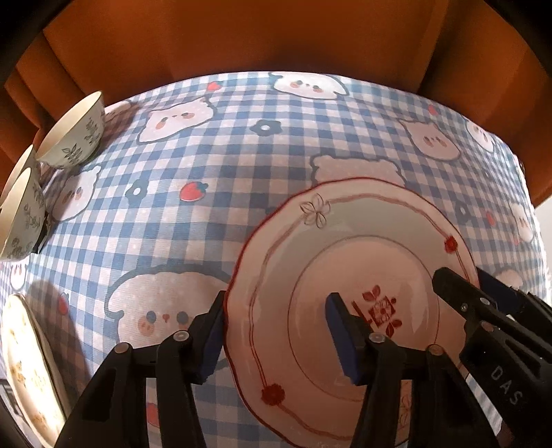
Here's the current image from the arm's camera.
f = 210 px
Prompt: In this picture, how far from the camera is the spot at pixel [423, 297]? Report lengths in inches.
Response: 4.7 inches

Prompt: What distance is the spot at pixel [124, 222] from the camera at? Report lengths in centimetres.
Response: 15.3 centimetres

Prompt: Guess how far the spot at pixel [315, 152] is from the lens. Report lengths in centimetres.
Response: 18.2 centimetres

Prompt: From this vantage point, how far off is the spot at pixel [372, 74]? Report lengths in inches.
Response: 8.7 inches

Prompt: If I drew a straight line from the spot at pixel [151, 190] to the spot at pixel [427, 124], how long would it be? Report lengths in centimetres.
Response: 36.1 centimetres

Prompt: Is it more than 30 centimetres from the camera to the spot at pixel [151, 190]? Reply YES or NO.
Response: NO

